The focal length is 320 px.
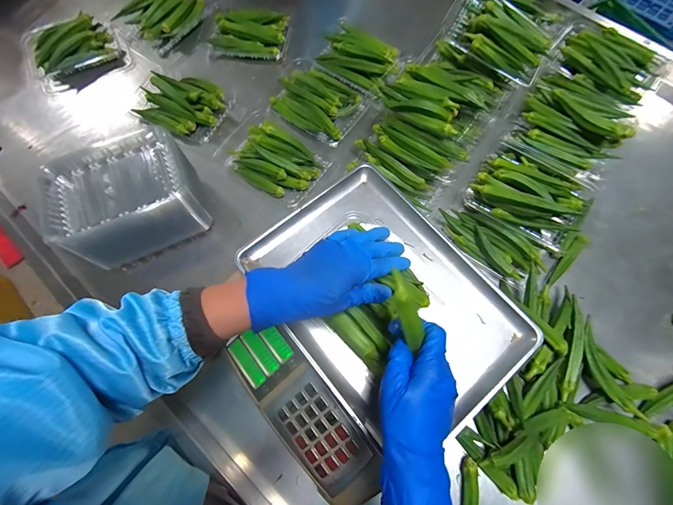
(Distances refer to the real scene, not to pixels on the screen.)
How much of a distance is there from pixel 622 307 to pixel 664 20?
80.08 inches

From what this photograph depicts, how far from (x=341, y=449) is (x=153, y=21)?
3.062 ft

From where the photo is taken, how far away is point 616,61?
59.2 cm

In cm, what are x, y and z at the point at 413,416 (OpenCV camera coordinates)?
(6.6, 14.1, 27.5)

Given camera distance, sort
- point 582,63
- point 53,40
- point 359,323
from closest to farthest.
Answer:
point 359,323
point 582,63
point 53,40

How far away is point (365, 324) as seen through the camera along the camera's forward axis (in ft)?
1.237

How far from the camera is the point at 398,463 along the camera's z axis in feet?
0.883

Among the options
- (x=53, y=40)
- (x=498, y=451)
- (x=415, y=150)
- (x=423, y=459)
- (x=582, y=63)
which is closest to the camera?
(x=423, y=459)

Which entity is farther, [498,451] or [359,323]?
[498,451]

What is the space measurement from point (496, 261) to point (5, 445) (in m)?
0.568

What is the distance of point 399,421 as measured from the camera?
27.4cm

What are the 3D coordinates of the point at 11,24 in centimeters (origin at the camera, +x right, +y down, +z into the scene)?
(-82.4, -57.7, 81.1)

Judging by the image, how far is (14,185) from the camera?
0.645 meters

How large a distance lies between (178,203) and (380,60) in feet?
1.563

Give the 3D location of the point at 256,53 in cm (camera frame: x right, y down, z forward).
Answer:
(-17.4, -43.2, 69.5)

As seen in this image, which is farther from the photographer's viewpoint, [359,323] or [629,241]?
[629,241]

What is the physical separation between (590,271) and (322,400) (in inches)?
19.81

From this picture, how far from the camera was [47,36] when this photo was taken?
2.267 ft

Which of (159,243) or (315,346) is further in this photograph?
(159,243)

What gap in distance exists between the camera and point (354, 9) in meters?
1.136

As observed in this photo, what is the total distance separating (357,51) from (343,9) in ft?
2.115

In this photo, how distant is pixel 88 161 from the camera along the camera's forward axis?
502 millimetres

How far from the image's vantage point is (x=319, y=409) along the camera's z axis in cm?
41.2
